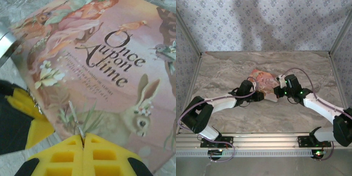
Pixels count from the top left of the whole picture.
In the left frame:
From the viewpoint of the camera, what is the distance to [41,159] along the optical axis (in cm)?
6.2

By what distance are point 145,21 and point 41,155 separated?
17.2 cm

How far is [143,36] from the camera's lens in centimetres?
15.7

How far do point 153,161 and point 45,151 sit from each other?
0.08 meters

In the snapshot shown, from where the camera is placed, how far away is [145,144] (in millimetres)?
113

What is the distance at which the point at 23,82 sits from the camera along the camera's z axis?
1.039 ft

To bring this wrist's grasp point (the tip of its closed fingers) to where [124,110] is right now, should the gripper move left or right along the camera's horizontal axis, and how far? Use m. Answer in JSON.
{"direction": "right", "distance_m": 0.035}

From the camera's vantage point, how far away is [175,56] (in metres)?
0.14

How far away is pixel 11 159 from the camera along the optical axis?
0.26 metres

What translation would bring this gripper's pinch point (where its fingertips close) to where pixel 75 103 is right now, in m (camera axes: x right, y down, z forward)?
(-0.009, -0.020, 0.052)

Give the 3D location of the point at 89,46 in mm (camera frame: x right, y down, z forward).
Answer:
(2, -50, 170)

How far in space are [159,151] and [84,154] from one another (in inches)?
2.86

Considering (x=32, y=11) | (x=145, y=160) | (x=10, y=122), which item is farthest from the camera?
(x=32, y=11)

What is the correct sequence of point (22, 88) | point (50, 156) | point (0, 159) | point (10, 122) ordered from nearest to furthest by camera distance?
1. point (50, 156)
2. point (10, 122)
3. point (22, 88)
4. point (0, 159)

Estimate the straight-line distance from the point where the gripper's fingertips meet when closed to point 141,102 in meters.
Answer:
0.06

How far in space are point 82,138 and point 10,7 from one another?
537 millimetres

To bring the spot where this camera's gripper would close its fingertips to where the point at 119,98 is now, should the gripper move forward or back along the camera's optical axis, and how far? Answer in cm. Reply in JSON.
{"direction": "forward", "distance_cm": 4.6}

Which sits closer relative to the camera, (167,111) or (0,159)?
(167,111)

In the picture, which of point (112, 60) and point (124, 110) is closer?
point (124, 110)

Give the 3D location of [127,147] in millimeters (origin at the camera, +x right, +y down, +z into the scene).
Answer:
(31, 47, 113)

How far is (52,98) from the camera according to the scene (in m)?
0.14

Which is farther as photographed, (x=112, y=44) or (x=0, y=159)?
(x=0, y=159)

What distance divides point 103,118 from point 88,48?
8.4 centimetres

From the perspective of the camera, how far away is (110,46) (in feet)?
0.53

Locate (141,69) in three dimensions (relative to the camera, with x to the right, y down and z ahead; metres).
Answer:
(0.050, -0.017, 0.136)

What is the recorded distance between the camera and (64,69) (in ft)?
0.52

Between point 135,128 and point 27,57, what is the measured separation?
5.76 inches
